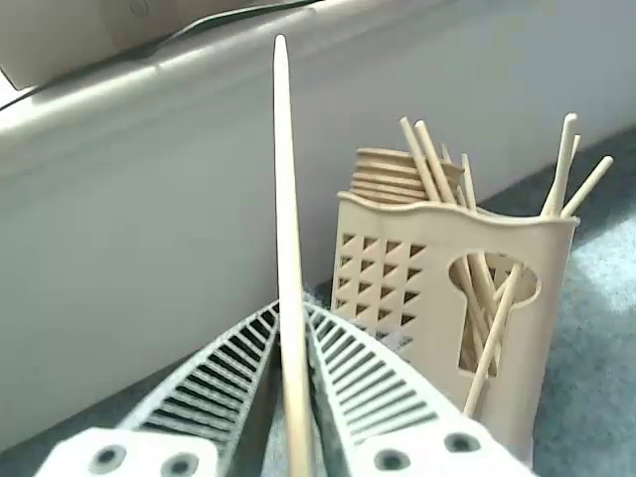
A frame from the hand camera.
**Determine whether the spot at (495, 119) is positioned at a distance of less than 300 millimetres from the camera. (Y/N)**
N

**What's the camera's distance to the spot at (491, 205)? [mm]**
494 millimetres, roughly.

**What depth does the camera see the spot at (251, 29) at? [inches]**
10.7 inches.

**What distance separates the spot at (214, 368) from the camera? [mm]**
It's roughly 99 millimetres from the lens.

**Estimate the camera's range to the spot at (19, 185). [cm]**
27.7 centimetres, roughly.

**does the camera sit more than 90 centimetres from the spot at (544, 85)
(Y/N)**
N

